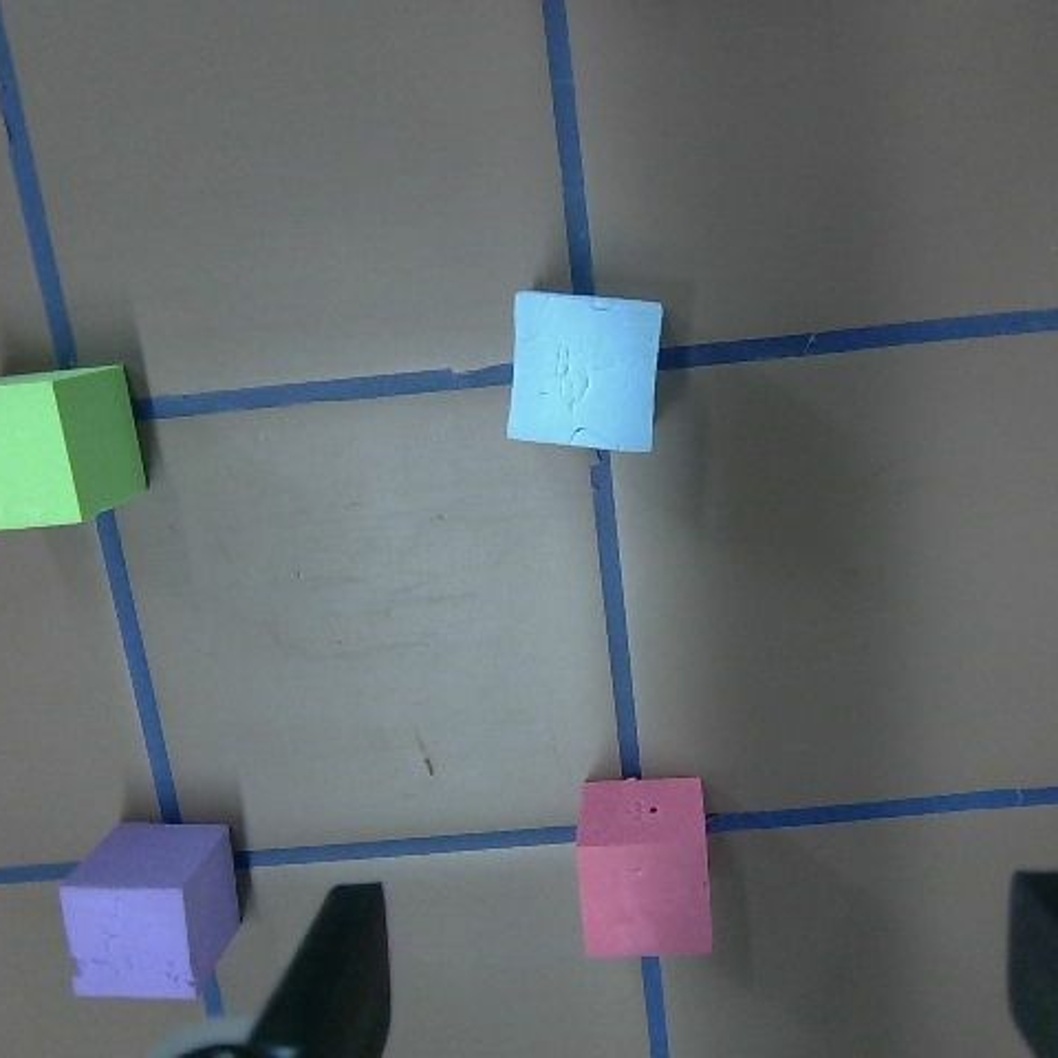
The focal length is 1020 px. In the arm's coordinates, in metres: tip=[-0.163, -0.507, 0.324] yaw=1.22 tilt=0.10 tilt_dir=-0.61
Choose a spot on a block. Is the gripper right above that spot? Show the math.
Block: pixel (25, 450)
Where the gripper would land: (660, 510)
Error right in the image ≈ -0.260 m
Error up in the image ≈ 0.041 m
Image right, in the arm's axes = (cos(yaw), sin(yaw)) = (cos(1.22), sin(1.22)) = (0.344, 0.939)
Image up, in the arm's axes = (-sin(yaw), cos(yaw)) = (-0.939, 0.344)
Move = error right × image right + error up × image up = -0.260 × (0.344, 0.939) + 0.041 × (-0.939, 0.344) = (-0.128, -0.230) m
Target = tip + move = (-0.163, -0.507) + (-0.128, -0.230) = (-0.291, -0.737) m
Distance to move = √((-0.128)² + (-0.230)²) = 0.263 m
Lined up (within 0.02 m)? 0.263 ≥ 0.02, so no
